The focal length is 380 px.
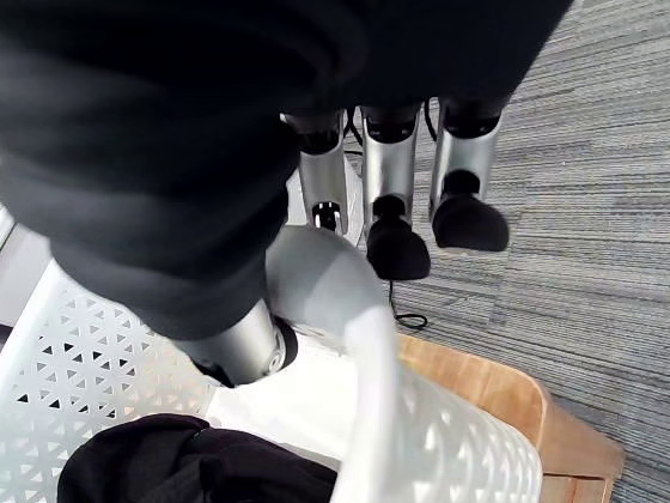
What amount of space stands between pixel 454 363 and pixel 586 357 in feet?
1.590

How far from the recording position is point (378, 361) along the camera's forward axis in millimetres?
85

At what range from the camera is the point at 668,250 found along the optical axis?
1.815 ft

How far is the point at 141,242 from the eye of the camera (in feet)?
0.176

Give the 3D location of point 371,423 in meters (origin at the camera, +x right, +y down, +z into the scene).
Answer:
(0.008, 0.036, 0.077)

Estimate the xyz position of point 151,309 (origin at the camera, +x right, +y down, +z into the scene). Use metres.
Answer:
(-0.032, 0.010, 0.064)

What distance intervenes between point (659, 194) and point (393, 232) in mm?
649

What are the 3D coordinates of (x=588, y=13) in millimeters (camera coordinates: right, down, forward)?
(521, -488, 838)

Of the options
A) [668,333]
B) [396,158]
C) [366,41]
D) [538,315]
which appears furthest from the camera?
[538,315]

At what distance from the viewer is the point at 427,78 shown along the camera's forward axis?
76mm

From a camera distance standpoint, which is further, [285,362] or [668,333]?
[668,333]

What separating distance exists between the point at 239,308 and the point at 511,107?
940 millimetres

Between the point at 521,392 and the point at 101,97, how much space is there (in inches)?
7.31

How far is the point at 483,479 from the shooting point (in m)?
0.101

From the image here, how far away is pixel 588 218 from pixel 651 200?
82 mm

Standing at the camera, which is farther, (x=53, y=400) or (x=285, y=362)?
(x=53, y=400)

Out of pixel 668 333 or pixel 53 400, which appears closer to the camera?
pixel 53 400

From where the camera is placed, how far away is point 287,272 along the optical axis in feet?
0.326

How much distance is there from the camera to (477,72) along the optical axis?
0.077 m

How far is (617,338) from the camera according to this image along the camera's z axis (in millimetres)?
543

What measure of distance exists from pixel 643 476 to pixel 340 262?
1.914 feet

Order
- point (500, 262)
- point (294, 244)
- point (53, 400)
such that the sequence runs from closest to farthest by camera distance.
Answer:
1. point (294, 244)
2. point (53, 400)
3. point (500, 262)

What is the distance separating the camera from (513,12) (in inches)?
2.62
